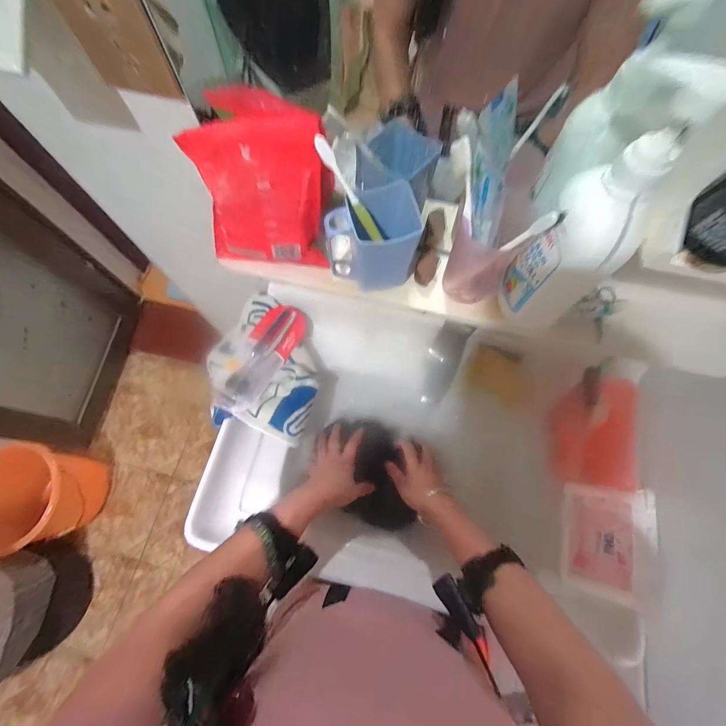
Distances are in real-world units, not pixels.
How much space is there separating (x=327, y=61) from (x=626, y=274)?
6.710 ft

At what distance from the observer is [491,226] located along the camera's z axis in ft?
1.083

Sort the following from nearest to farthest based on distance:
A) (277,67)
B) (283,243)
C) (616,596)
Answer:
(283,243), (616,596), (277,67)

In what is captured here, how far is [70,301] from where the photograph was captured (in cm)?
132.2

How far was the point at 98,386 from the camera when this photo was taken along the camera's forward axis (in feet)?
4.477

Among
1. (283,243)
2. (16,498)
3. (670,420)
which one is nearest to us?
(283,243)

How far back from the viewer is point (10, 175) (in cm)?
111.9

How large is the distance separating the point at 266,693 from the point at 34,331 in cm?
157.6

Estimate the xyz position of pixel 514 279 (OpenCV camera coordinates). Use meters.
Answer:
(0.175, -0.096, 0.383)

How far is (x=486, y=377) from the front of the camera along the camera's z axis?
0.676 m

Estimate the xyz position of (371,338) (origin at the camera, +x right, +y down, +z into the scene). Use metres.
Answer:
(0.018, -0.053, 0.712)

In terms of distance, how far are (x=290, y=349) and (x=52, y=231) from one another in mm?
1292

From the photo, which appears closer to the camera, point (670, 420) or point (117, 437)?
point (670, 420)

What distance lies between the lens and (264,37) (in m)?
1.820

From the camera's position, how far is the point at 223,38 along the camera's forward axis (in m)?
1.820

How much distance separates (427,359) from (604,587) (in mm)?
461

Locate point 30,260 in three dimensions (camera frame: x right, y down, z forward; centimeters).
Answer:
(-116.1, -35.7, 116.1)

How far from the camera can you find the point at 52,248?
123.2 centimetres

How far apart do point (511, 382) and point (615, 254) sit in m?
0.401

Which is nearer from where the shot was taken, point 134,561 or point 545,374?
point 545,374

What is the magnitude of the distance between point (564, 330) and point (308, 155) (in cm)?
49.0

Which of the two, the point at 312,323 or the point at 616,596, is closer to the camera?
the point at 616,596

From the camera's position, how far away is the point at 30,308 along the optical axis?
120.7 cm
